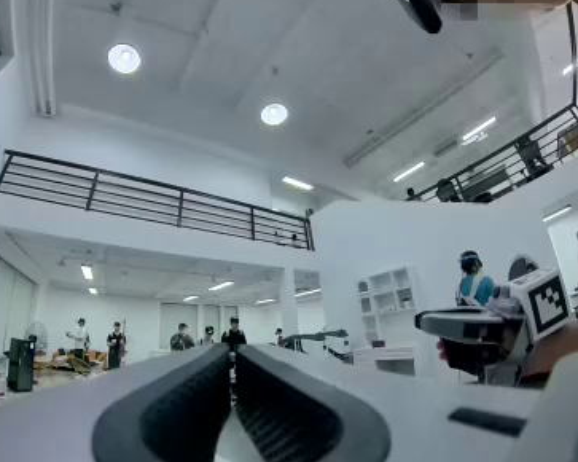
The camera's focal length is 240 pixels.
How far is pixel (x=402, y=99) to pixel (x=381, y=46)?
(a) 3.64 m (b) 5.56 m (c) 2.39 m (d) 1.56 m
d
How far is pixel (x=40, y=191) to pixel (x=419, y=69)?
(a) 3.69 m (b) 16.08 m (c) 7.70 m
c
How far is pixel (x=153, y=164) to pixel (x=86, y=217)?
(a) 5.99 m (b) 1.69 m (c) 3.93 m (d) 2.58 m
b
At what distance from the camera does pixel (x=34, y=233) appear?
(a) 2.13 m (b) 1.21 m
a
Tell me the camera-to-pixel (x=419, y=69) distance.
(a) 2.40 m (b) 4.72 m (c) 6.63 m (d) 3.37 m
b
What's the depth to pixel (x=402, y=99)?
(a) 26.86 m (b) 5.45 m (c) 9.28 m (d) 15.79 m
b
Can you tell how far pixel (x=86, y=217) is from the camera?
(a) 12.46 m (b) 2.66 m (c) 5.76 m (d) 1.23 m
b
